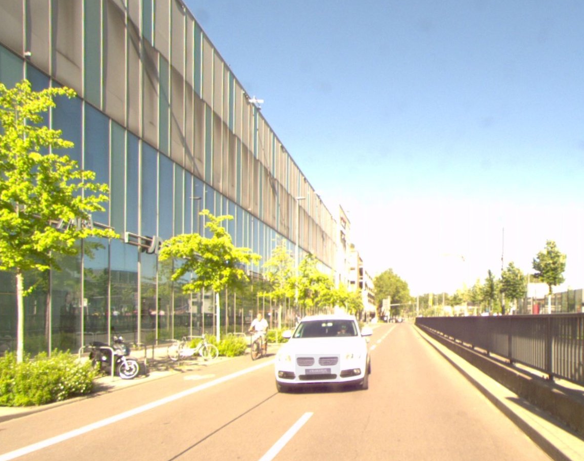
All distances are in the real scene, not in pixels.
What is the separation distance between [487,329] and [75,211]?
942 centimetres

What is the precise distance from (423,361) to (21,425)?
1153 centimetres

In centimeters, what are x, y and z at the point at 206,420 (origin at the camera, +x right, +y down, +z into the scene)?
(-139, 322, 799)

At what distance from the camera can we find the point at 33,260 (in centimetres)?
1109

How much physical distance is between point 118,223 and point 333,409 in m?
14.9

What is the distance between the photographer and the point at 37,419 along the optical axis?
9202 millimetres

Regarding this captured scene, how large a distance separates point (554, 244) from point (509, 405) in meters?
23.5

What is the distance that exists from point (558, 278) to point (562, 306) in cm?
238

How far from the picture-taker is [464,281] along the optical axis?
6500 centimetres

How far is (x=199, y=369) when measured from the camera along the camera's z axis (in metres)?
15.6

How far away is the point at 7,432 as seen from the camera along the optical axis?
8.26m

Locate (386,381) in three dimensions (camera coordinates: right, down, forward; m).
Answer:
(2.42, 3.77, 11.17)

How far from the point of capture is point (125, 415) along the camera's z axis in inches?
353

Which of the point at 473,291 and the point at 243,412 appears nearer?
the point at 243,412

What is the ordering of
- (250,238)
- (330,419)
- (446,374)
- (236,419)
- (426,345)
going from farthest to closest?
(250,238) > (426,345) > (446,374) > (236,419) > (330,419)

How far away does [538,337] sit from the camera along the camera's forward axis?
6.38m

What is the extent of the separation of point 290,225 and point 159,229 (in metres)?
24.7

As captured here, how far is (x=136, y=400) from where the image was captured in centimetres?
1074

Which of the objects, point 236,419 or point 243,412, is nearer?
point 236,419

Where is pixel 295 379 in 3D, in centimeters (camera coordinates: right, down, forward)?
(11, 285, 883)

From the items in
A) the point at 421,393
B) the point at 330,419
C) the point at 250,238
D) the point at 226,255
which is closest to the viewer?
the point at 330,419

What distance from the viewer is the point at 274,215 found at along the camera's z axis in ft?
139
